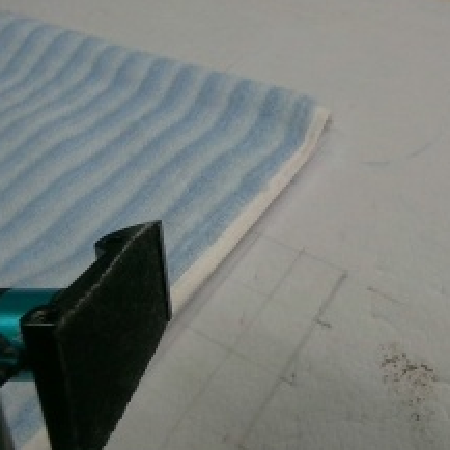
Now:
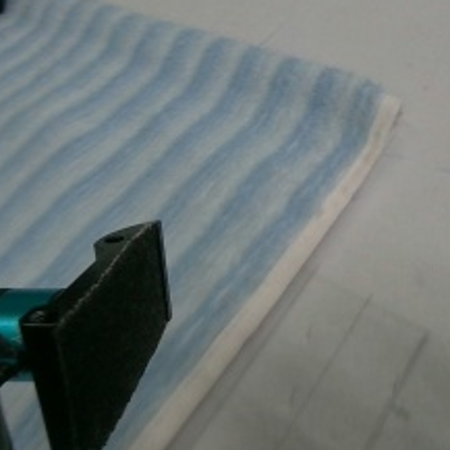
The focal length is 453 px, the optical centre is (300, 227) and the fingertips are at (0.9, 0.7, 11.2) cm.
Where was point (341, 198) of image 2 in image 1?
[283, 179]
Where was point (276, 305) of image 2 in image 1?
[231, 253]
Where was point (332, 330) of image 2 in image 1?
[274, 274]
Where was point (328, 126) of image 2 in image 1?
[274, 129]
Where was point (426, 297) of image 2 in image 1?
[346, 248]
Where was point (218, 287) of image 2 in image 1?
[184, 239]
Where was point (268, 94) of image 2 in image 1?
[227, 106]
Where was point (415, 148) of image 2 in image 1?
[342, 147]
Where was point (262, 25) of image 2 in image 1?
[224, 59]
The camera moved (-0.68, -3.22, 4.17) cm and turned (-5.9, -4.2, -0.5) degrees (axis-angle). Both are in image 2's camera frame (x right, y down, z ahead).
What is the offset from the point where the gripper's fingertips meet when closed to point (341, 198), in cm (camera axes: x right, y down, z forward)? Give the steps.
Match in image 1: (283, 179)
Lens distortion: small
Without the rotation = (283, 179) rotated by (5.9, 4.2, 0.5) degrees = (317, 131)
Disparity in y = 131 - 198 = -67 px
Pixels from centre = 131 - 227 = -96 px
Depth = (focal length * move down - pixels from centre * move ahead) / disparity = (453 * (-3.22) - (-96) * 4.17) / (-67) = (-1458.66 - (-400.32)) / (-67) = -1058.34 / (-67) = 15.8 cm
Right of the camera = (x - centre x) * depth / focal length = (341 - 300) * 15.8 / 453 = 1.4 cm
Down from the camera = (y - centre y) * depth / focal length = (198 - 227) * 15.8 / 453 = -1.0 cm
Offset = (right, down, depth) - fingertips = (1.4, -1.0, 15.8) - (0.9, 0.7, 11.2) = (0.5, -1.7, 4.6) cm
Is that point where the fingertips would close? no
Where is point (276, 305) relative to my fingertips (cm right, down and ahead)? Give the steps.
Match in image 1: (231, 253)
Lens distortion: small
Without the rotation = (231, 253) rotated by (5.9, 4.2, 0.5) degrees = (265, 206)
Disparity in y = 206 - 305 = -99 px
Pixels from centre = 206 - 227 = -21 px
Depth = (focal length * move down - pixels from centre * move ahead) / disparity = (453 * (-3.22) - (-21) * 4.17) / (-99) = (-1458.66 - (-87.57)) / (-99) = -1371.09 / (-99) = 13.8 cm
Right of the camera = (x - centre x) * depth / focal length = (276 - 300) * 13.8 / 453 = -0.7 cm
Down from the camera = (y - centre y) * depth / focal length = (305 - 227) * 13.8 / 453 = 2.4 cm
Offset = (right, down, depth) - fingertips = (-0.7, 2.4, 13.8) - (0.9, 0.7, 11.2) = (-1.6, 1.7, 2.6) cm
Is that point where the fingertips would close? no
